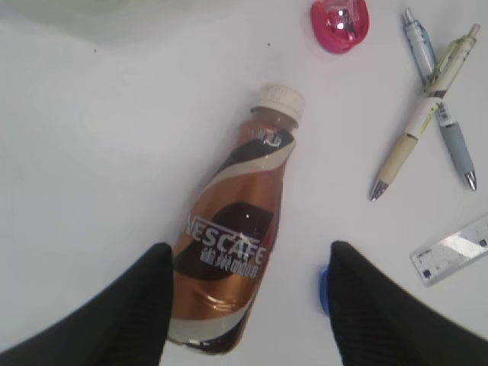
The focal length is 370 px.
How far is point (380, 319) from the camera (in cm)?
7.9
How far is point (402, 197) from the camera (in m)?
0.286
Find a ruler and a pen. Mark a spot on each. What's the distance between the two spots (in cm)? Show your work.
Ruler: at (443, 258), depth: about 29.1 cm
Pen: at (446, 70), depth: about 27.2 cm
Offset in the image plane: about 14.0 cm
Depth offset = 29.1 - 27.2 = 1.9 cm
Distance = sqrt(offset in the image plane^2 + depth offset^2) = sqrt(14.0^2 + 1.9^2) = 14.1 cm
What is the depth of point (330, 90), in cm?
27.8
